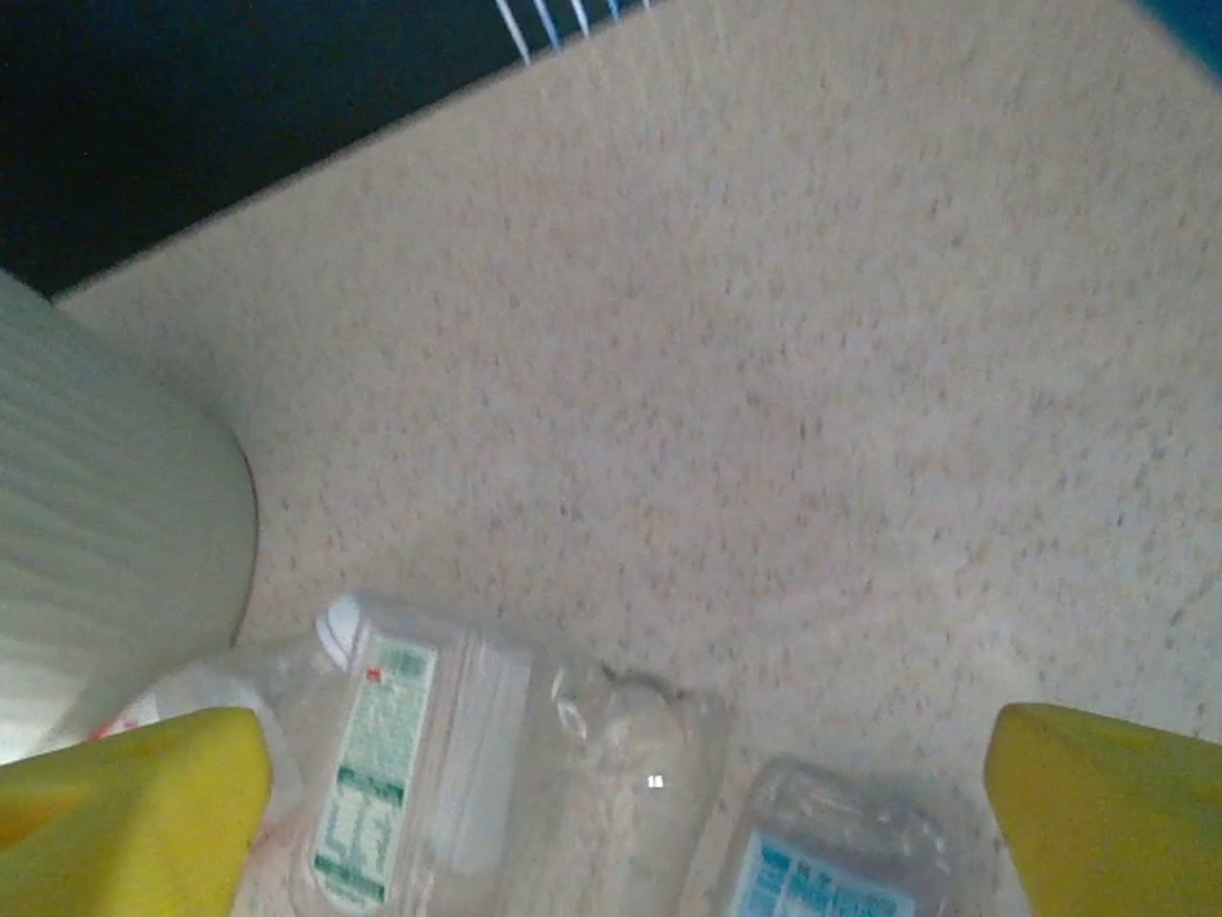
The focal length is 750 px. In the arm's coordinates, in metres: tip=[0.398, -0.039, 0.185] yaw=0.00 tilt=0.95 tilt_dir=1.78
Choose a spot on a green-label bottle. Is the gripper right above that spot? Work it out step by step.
Green-label bottle: pixel (392, 767)
Spot straight below the gripper: (758, 792)
Error right in the picture ≈ -0.104 m
Error up in the picture ≈ 0.009 m
Picture right, in the arm's axes = (cos(yaw), sin(yaw)) = (cos(0.00), sin(0.00)) = (1.000, 0.000)
Picture up, in the arm's axes = (-sin(yaw), cos(yaw)) = (0.000, 1.000)
Move = error right × picture right + error up × picture up = -0.104 × (1.000, 0.000) + 0.009 × (0.000, 1.000) = (-0.104, 0.009) m
Target = tip + move = (0.398, -0.039) + (-0.104, 0.009) = (0.294, -0.030) m
Length of the move = √((-0.104)² + 0.009²) = 0.104 m
Lined up (within 0.02 m)? 0.104 ≥ 0.02, so no
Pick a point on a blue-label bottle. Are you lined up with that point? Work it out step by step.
Blue-label bottle: pixel (841, 870)
Spot straight below the gripper: (758, 792)
Error right in the picture ≈ 0.018 m
Error up in the picture ≈ -0.018 m
Picture right, in the arm's axes = (cos(yaw), sin(yaw)) = (cos(0.00), sin(0.00)) = (1.000, 0.000)
Picture up, in the arm's axes = (-sin(yaw), cos(yaw)) = (0.000, 1.000)
Move = error right × picture right + error up × picture up = 0.018 × (1.000, 0.000) + (-0.018) × (0.000, 1.000) = (0.018, -0.018) m
Target = tip + move = (0.398, -0.039) + (0.018, -0.018) = (0.416, -0.057) m
Length of the move = √(0.018² + (-0.018)²) = 0.025 m
Lined up (within 0.02 m)? 0.025 ≥ 0.02, so no
